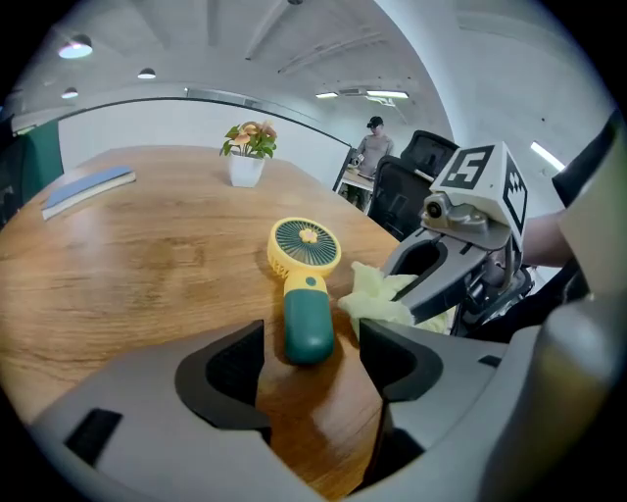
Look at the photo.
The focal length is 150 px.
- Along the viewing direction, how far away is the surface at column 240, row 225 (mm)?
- It's 198 mm away.
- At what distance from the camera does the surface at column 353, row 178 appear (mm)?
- Estimated at 1454 mm.
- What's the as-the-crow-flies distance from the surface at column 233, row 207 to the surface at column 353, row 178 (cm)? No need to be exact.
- Around 151 cm.
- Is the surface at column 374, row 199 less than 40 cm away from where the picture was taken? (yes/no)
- no
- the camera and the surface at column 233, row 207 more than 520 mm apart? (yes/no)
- no
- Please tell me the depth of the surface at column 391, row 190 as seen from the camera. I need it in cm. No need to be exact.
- It's roughly 71 cm from the lens.
